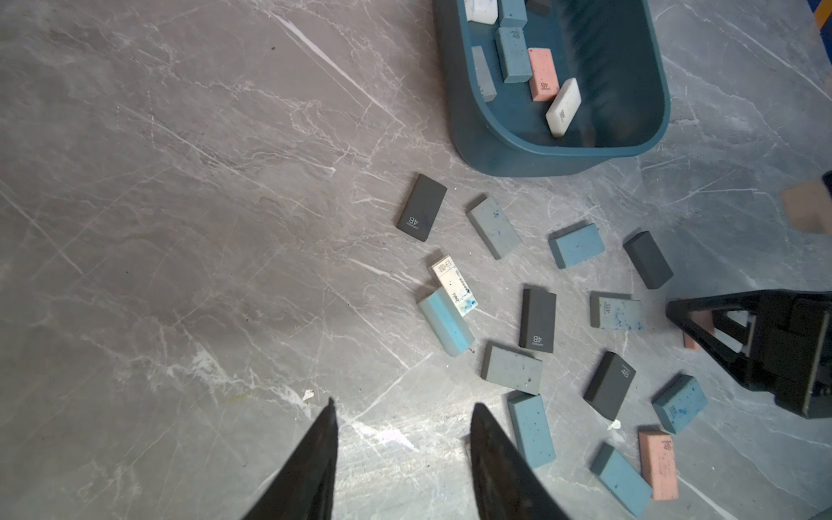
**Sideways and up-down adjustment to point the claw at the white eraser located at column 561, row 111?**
13.6 cm to the right, then 7.8 cm up

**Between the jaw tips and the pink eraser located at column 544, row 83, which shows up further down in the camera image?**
the jaw tips

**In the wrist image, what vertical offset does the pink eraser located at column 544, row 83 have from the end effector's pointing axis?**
9.9 cm up

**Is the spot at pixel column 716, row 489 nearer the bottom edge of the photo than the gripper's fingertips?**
yes

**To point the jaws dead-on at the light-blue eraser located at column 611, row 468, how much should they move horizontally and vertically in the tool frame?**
15.8 cm to the right, then 15.2 cm down

